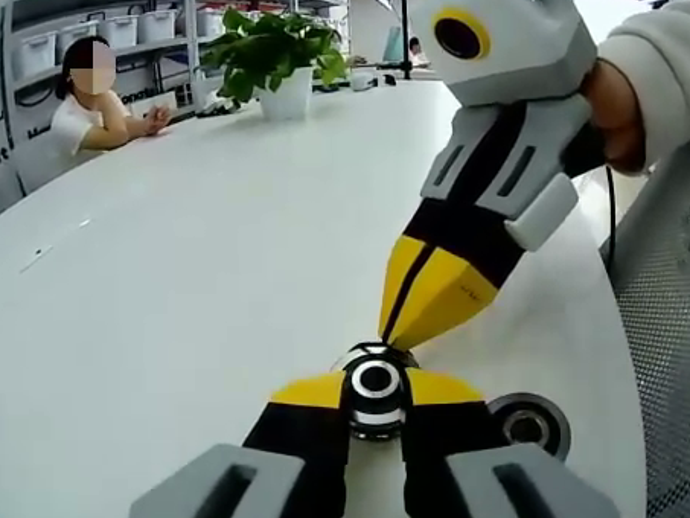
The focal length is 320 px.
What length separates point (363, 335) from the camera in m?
0.175

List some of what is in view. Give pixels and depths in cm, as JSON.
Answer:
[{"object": "wheel", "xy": [375, 389], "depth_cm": 13.0}]

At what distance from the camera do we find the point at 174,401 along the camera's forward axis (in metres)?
0.143

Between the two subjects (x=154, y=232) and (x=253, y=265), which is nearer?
(x=253, y=265)

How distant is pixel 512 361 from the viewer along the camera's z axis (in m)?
0.145

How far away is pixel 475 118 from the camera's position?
0.486ft

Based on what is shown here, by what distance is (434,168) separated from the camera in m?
0.160

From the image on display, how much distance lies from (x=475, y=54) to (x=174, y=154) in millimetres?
655

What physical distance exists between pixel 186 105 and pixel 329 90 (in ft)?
5.994

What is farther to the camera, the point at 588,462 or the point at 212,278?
the point at 212,278

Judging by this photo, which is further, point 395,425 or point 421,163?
point 421,163

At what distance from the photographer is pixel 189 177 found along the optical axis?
0.441 metres

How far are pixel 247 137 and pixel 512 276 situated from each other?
0.585 metres

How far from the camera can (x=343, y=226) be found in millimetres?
276

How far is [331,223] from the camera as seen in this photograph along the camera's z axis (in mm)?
284

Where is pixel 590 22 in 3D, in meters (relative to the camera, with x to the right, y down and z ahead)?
(3.893, -3.823, 2.980)

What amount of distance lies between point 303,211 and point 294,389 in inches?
9.02

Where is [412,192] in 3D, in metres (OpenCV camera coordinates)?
(0.069, -0.068, 0.322)
